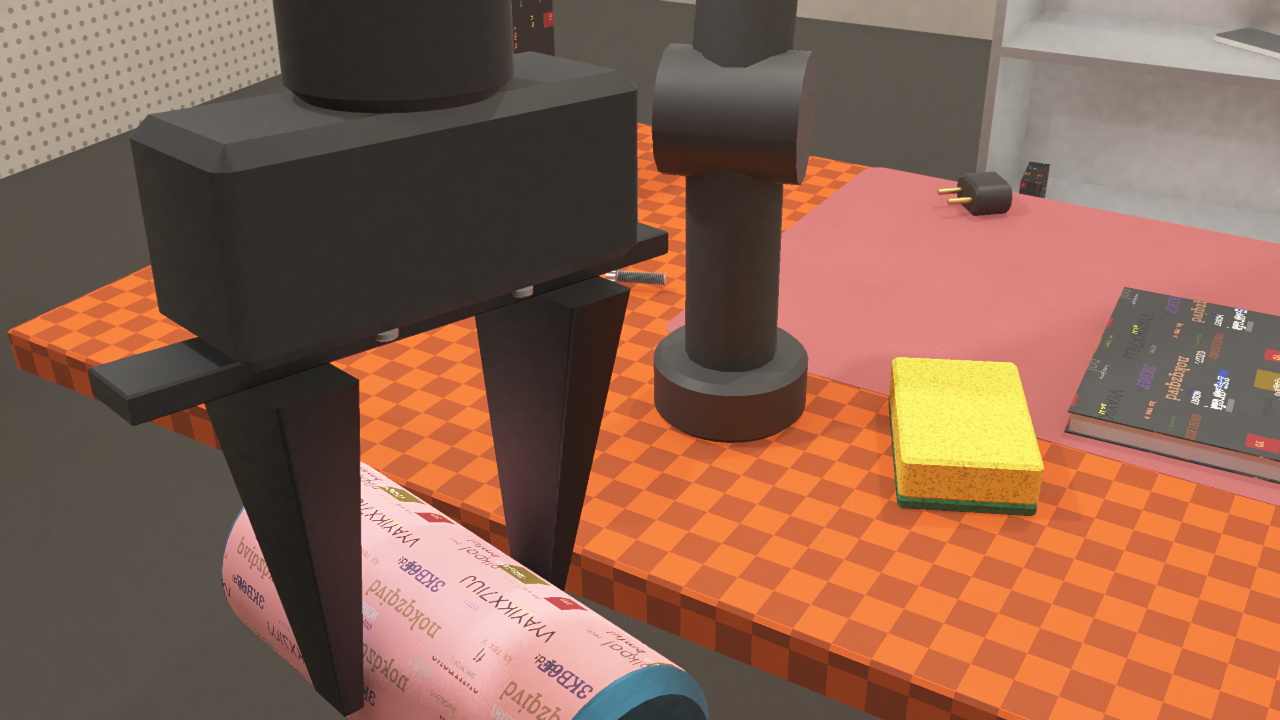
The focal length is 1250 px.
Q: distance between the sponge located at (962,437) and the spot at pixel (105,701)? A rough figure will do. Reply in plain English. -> I get 1146 mm.
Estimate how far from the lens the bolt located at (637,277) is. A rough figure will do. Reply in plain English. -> It's about 805 mm away.
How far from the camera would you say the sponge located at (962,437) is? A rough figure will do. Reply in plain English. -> That's 604 mm.
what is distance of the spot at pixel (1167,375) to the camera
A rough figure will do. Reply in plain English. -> 682 mm, roughly.
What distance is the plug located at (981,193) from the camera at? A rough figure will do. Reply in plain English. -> I'd say 894 mm.
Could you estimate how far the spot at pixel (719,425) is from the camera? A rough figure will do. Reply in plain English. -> The depth is 647 mm.
